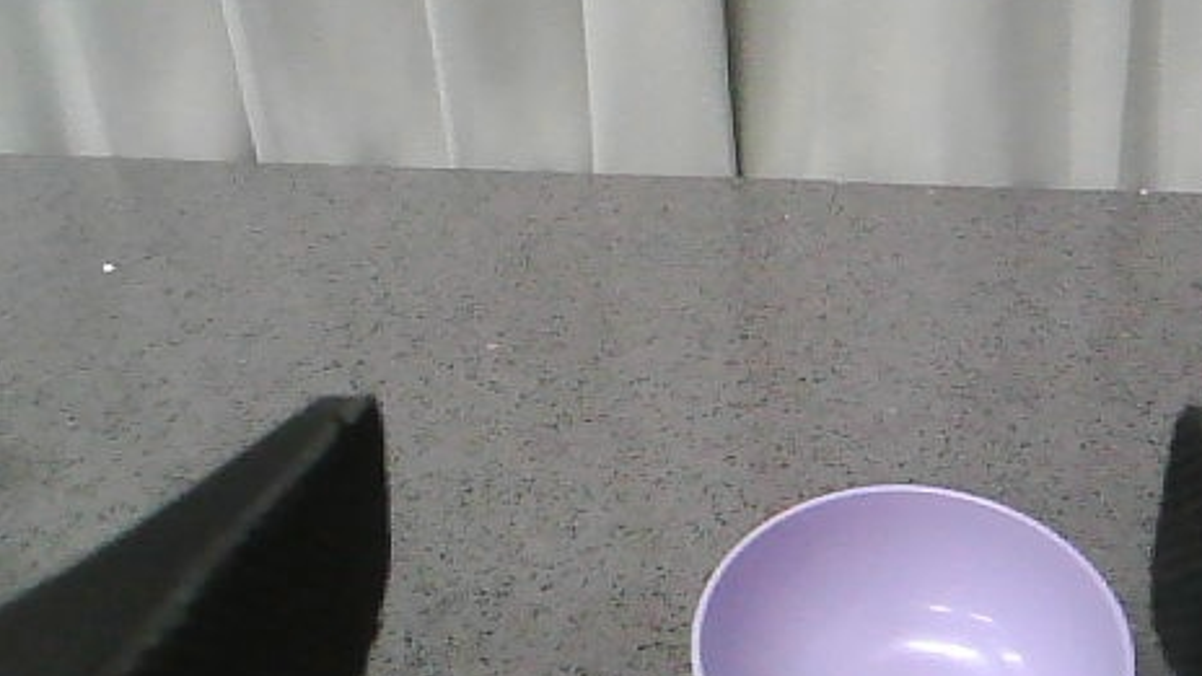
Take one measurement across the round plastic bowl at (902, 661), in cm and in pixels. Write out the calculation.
Physical size: about 13.0 cm
Opposite edges: (692, 661), (1133, 661)
Size in the image = 1133 - 692 = 441 px
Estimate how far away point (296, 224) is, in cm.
78.9
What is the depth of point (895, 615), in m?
0.45
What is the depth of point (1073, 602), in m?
0.41
